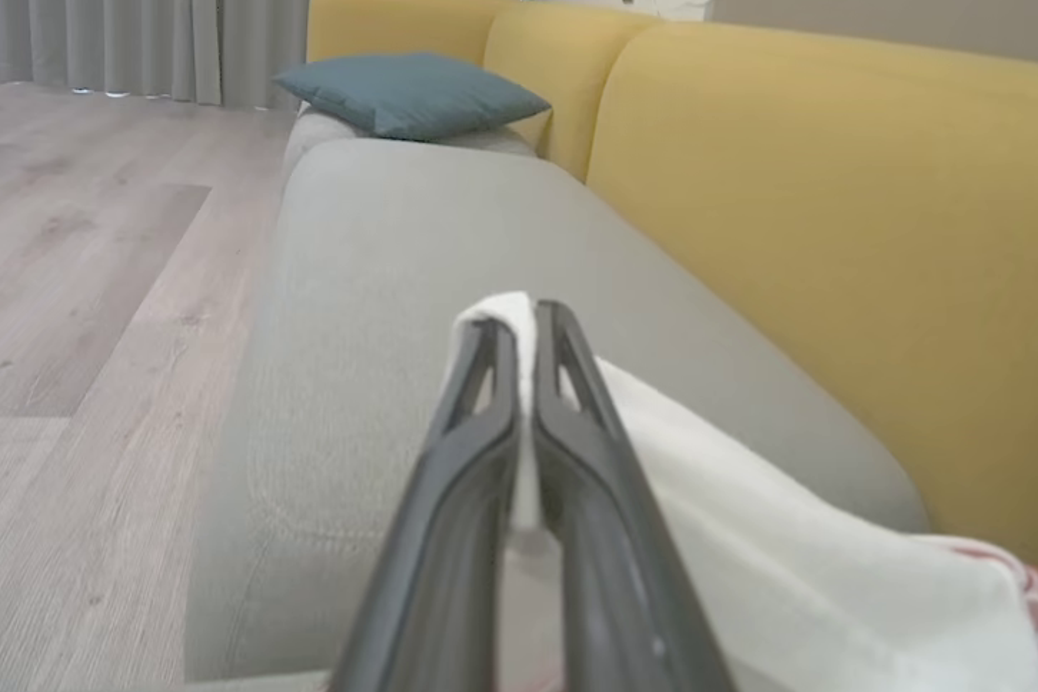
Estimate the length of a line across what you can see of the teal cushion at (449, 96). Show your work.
True size ≈ 55.5 cm
Edge pixels: (296, 96), (538, 96)
Size in the image = 538 - 296 = 242 px
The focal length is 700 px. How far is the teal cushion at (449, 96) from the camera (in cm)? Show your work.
Distance = focal length * true size / size in the image = 700 * 55.5 / 242 = 160.5 cm
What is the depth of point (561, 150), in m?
1.64
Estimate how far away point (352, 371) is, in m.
0.56
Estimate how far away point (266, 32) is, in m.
3.23
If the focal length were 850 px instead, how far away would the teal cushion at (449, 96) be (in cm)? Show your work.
Distance = focal length * true size / size in the image = 850 * 55.5 / 242 = 194.9 cm
